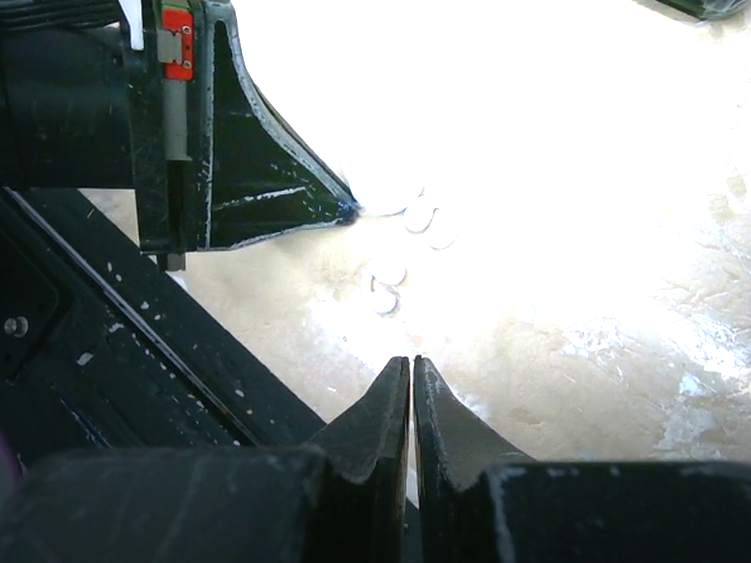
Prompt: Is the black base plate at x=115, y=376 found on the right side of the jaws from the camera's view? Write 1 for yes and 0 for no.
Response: 0

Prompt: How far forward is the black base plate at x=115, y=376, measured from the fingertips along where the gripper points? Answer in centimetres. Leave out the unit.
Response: 7.6

